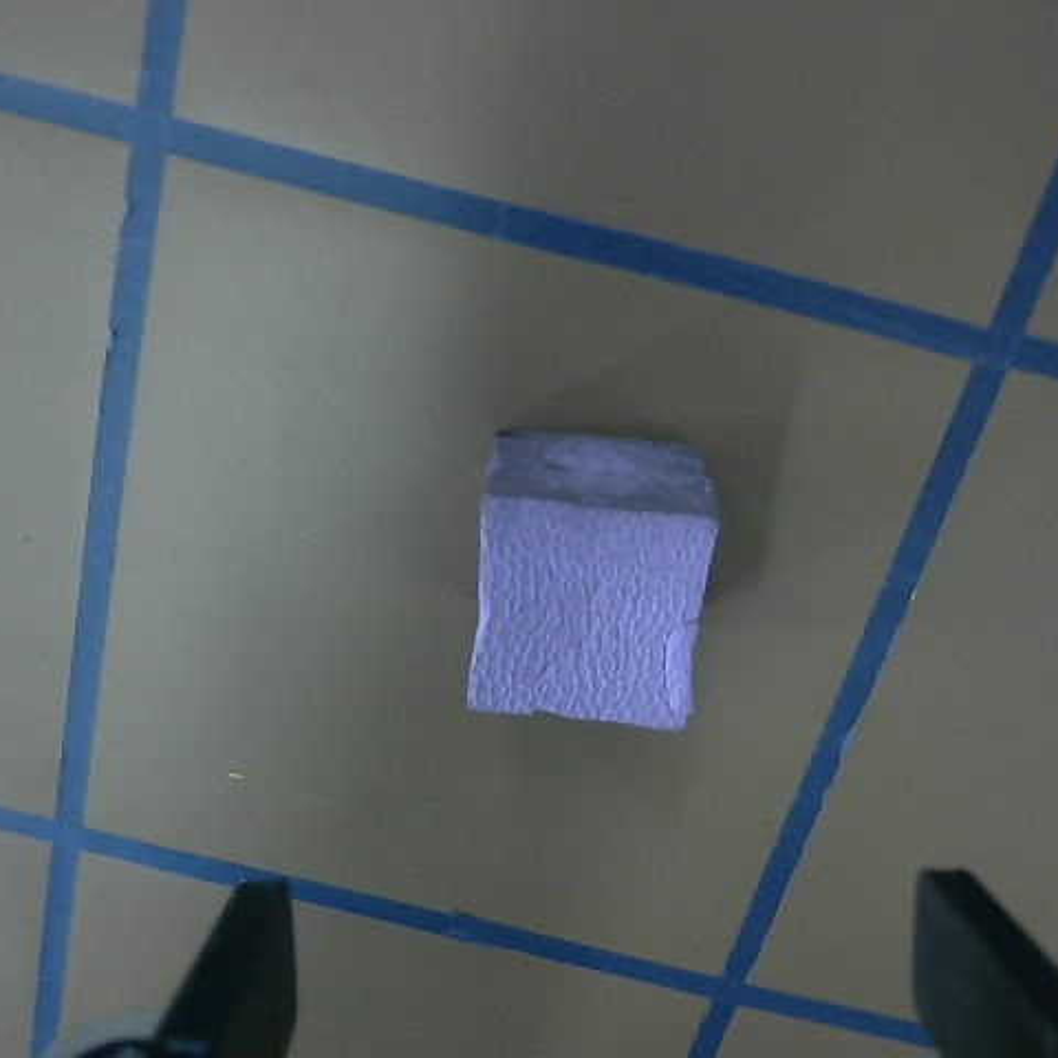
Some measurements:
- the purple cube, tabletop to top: 65 mm
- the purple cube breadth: 53 mm
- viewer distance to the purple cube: 242 mm
